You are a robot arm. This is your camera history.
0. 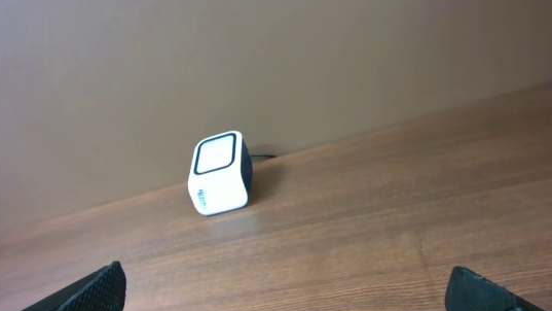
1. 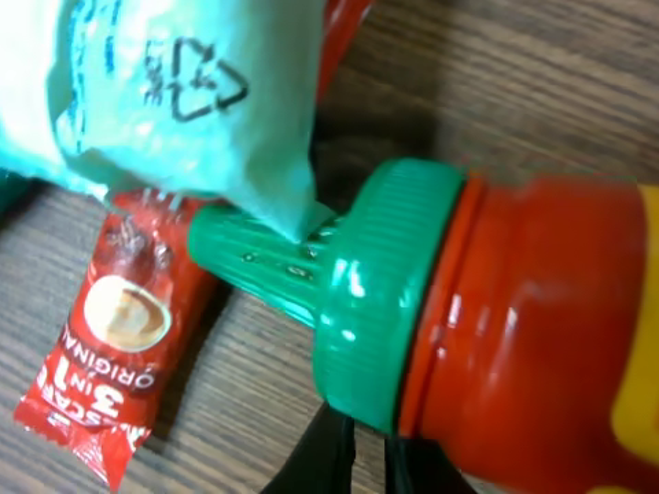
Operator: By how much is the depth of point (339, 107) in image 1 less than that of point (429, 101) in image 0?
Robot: 49.2 cm
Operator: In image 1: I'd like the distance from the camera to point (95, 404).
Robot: 10.7 cm
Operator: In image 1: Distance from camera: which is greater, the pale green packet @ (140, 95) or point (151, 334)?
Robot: point (151, 334)
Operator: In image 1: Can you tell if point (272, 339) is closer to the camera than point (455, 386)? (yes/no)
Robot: no
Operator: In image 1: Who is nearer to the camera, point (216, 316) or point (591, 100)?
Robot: point (591, 100)
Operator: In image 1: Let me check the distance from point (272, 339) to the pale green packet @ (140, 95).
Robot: 6.2 cm
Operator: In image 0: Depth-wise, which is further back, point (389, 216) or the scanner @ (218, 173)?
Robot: the scanner @ (218, 173)
